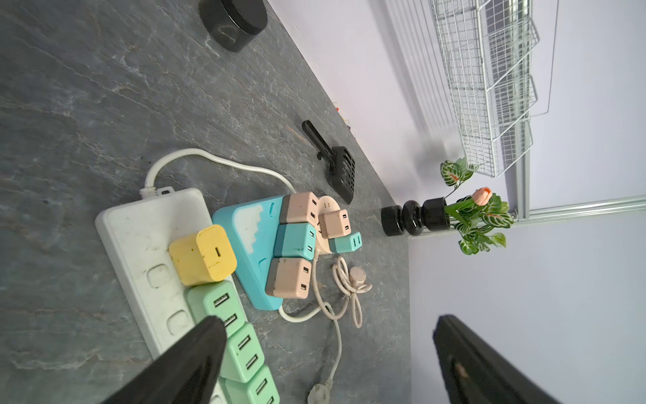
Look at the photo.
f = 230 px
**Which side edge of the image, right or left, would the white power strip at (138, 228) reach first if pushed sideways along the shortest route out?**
left

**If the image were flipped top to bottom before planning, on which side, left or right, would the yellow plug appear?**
left

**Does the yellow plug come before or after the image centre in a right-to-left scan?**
after

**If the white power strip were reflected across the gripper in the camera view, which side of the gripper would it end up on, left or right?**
right

